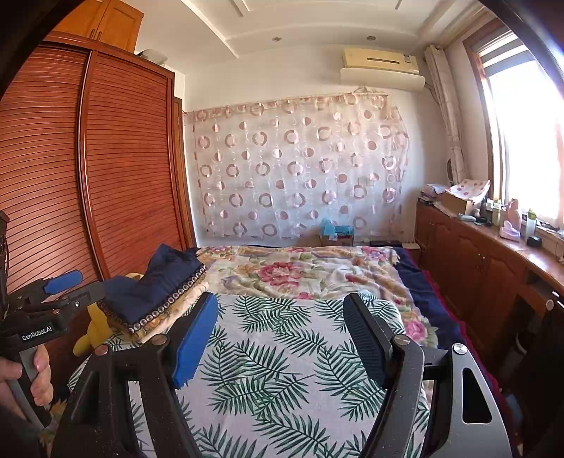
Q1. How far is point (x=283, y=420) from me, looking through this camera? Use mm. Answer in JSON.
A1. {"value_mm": 240}

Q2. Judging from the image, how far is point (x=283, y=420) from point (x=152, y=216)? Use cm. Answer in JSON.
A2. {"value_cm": 121.1}

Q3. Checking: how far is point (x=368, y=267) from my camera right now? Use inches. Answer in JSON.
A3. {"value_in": 47.9}

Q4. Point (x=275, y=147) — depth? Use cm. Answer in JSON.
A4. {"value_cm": 200.6}

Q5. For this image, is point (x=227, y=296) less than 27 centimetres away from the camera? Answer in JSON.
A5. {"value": false}

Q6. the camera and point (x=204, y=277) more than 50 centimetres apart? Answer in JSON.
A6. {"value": true}

